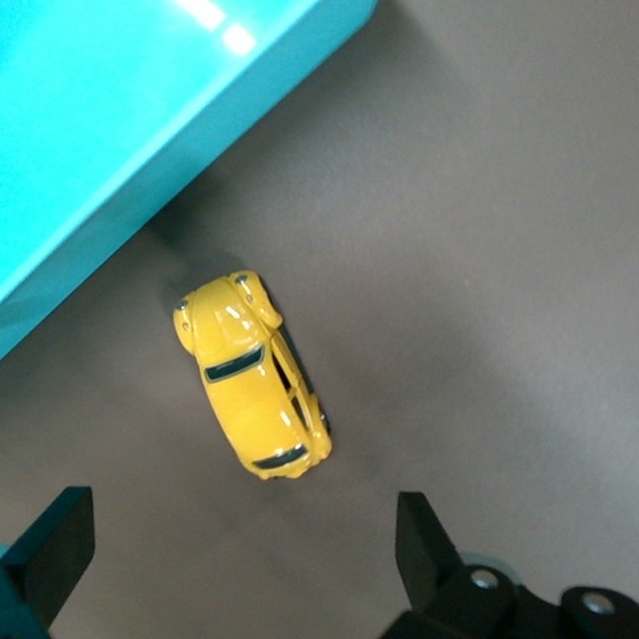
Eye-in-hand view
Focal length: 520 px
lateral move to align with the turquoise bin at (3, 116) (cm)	left by 12.3
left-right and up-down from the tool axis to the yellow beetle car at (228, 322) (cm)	left by 1.3, up by 5.7
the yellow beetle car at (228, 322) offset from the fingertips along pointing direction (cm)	7.9
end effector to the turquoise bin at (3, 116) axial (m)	0.098
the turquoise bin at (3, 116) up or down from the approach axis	up
